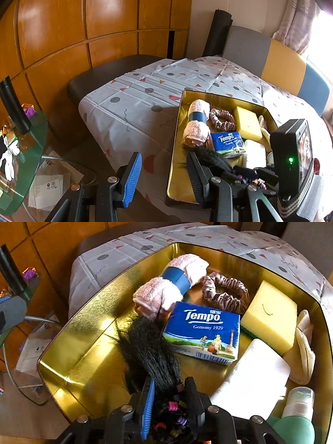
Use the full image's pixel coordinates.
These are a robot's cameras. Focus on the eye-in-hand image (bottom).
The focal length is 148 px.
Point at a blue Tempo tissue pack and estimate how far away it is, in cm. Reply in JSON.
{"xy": [203, 332], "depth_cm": 13.3}
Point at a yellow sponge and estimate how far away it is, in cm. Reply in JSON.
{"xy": [270, 313], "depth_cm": 13.9}
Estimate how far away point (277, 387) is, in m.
0.108
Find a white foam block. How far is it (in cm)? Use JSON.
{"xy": [253, 378], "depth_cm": 11.5}
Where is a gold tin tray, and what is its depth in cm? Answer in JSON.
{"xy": [86, 356], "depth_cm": 15.7}
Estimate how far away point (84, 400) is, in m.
0.131
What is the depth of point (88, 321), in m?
0.144
